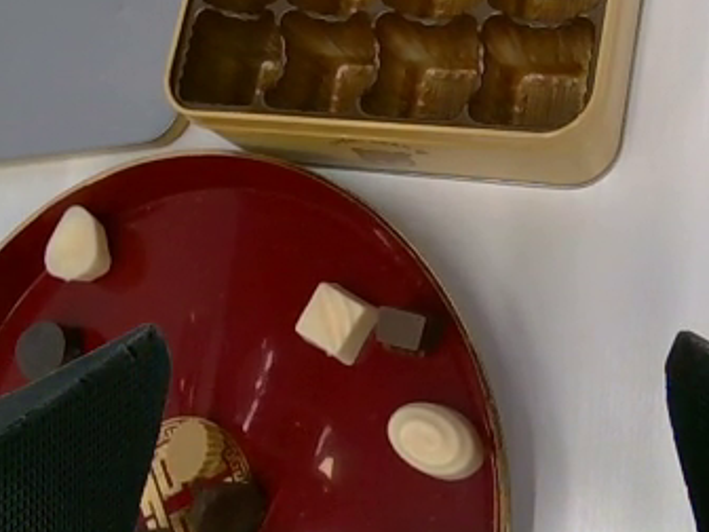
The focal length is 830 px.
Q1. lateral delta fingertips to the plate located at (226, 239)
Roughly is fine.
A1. 9 cm left, more or less.

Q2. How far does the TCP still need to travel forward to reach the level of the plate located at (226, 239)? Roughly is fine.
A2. 17 cm.

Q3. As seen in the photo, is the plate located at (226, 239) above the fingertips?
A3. Yes.

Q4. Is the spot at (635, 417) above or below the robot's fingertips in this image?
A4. In the image, the spot at (635, 417) is below the robot's fingertips.

